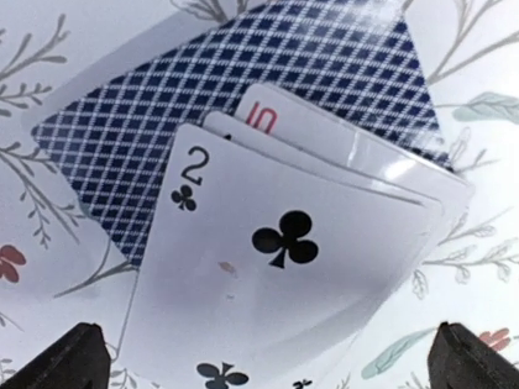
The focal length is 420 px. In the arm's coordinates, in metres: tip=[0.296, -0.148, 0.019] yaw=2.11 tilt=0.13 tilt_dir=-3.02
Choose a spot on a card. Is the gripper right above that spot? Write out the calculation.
Card: pixel (273, 259)
Where the gripper would land: (267, 317)
Error right in the picture ~ 0.002 m
Error up in the picture ~ 0.019 m
Picture right, in the arm's axes = (cos(yaw), sin(yaw)) = (cos(2.11), sin(2.11)) = (-0.513, 0.858)
Picture up, in the arm's axes = (-sin(yaw), cos(yaw)) = (-0.858, -0.513)
Move = error right * picture right + error up * picture up = 0.002 * (-0.513, 0.858) + 0.019 * (-0.858, -0.513) = (-0.017, -0.008) m
New position = tip + move = (0.296, -0.148) + (-0.017, -0.008) = (0.279, -0.156) m
Length of the move = sqrt((-0.017)**2 + (-0.008)**2) = 0.019 m
Lined up (within 0.02 m)? 0.019 < 0.02, so yes
